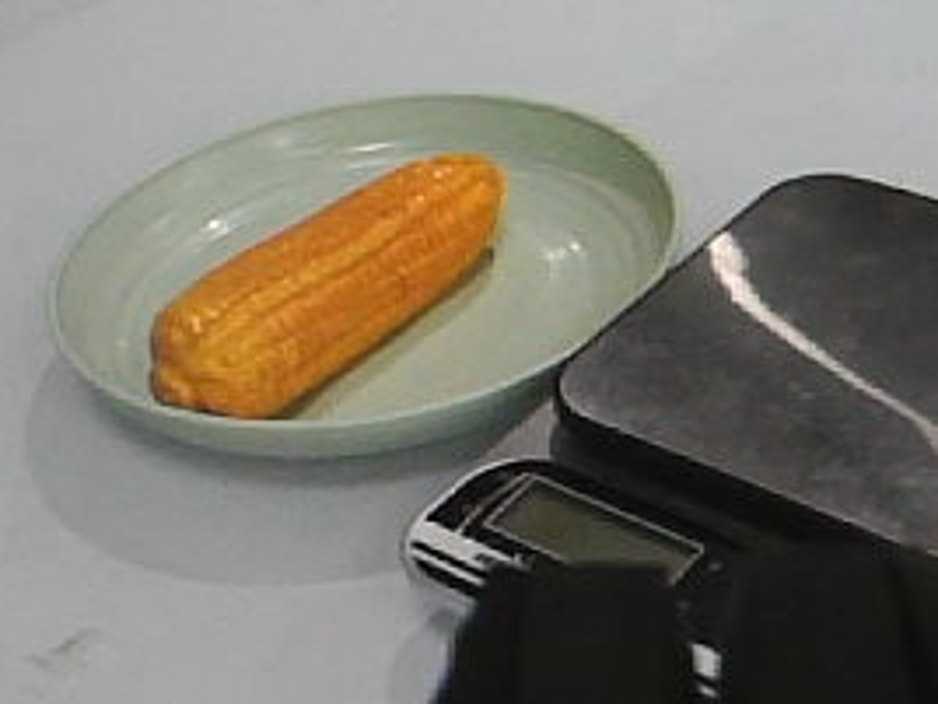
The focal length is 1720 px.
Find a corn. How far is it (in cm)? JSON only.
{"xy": [327, 285], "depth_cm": 50.6}
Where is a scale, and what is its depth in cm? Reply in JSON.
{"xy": [887, 348], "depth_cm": 45.9}
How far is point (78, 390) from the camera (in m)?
0.54
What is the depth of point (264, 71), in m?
0.73
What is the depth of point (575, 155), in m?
0.60
